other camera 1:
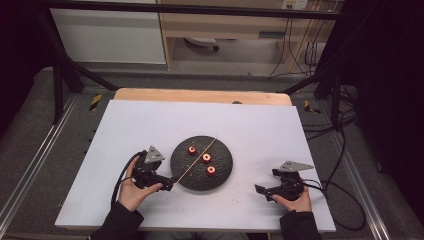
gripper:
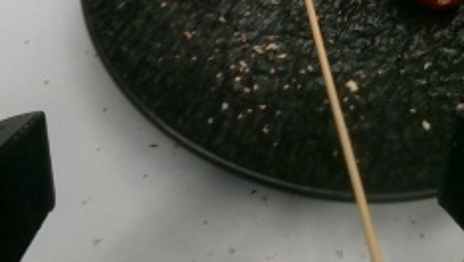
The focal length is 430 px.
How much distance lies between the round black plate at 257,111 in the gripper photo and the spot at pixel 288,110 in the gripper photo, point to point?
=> 1.2 cm
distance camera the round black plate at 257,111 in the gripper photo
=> 15.7 cm
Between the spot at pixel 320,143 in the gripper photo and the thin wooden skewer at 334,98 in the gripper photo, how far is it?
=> 2.1 cm
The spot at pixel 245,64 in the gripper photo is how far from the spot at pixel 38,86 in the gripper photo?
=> 8.5 cm
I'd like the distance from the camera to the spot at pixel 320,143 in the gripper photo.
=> 15.2 cm
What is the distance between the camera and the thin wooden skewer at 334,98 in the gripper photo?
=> 16.3 cm
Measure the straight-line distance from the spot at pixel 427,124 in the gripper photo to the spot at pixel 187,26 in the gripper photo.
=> 9.7 cm
